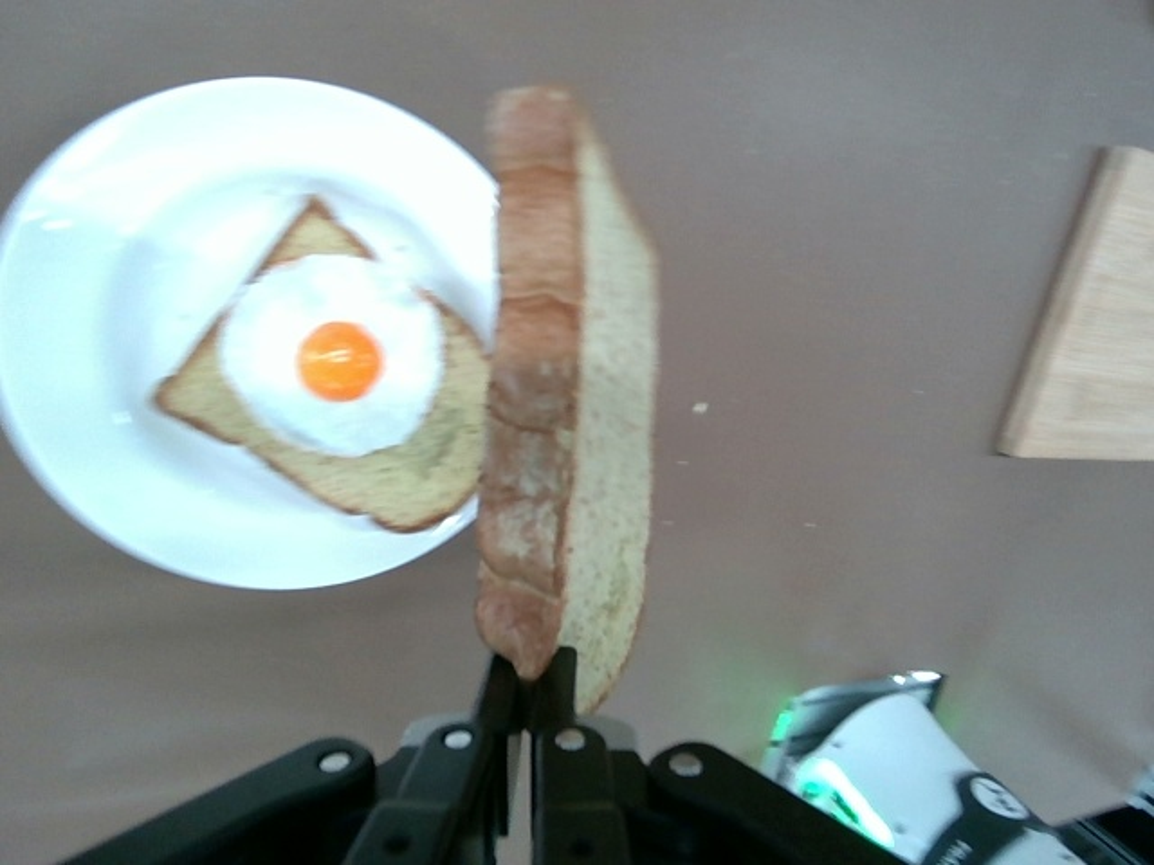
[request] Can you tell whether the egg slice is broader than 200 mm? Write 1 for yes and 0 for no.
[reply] 0
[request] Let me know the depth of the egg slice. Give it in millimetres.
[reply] The depth is 309 mm.
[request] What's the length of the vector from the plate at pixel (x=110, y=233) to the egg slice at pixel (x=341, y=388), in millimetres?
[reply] About 104 mm apart.
